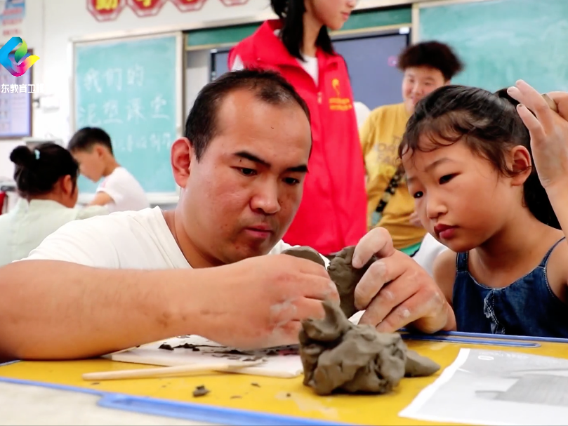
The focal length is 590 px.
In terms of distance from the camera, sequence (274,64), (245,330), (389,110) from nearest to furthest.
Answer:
(245,330), (274,64), (389,110)

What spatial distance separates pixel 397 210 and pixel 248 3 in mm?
2888

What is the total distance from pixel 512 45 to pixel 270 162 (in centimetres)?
332

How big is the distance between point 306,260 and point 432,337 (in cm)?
30

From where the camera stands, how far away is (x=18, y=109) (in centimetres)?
586

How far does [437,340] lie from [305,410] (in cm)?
48

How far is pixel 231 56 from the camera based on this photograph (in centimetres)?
207

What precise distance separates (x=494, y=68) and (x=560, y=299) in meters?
3.07

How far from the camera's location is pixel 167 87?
5033mm

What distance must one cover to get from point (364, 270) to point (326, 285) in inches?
7.0

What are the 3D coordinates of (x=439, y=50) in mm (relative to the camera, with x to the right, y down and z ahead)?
(681, -715, 2573)

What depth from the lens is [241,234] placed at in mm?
1135

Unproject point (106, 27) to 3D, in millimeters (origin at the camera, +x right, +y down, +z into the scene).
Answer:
(-1563, -1635, 5347)

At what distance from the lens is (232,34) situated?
15.7ft

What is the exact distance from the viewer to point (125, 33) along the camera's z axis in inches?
204

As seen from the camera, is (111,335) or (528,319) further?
(528,319)

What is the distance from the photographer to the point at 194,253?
1258 millimetres

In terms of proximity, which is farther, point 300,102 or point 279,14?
point 279,14

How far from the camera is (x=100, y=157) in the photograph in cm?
407

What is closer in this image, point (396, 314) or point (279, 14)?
point (396, 314)

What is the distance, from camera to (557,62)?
3752 mm

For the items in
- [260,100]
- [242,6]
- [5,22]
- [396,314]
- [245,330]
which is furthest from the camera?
[5,22]

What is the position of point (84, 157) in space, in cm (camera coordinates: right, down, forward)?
(-135, -38, 411)
